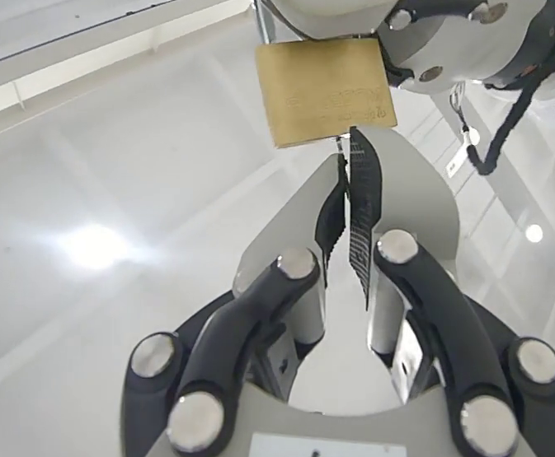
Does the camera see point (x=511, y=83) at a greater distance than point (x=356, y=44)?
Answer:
Yes
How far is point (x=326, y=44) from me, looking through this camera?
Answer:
Approximately 0.11 meters
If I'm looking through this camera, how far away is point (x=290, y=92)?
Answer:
Approximately 0.12 meters
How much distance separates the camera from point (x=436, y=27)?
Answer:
Approximately 0.13 meters
